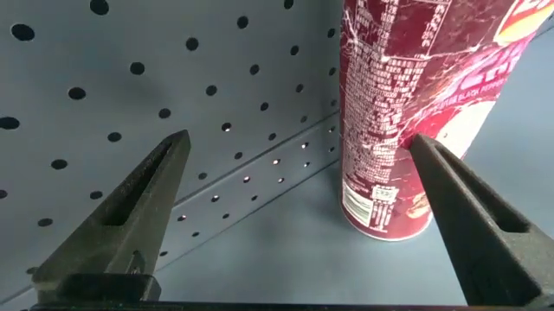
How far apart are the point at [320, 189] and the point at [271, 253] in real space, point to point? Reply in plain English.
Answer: That's roughly 0.066 m.
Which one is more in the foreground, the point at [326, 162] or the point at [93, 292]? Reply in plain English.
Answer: The point at [93, 292] is closer.
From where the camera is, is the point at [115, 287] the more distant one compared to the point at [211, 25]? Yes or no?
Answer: no
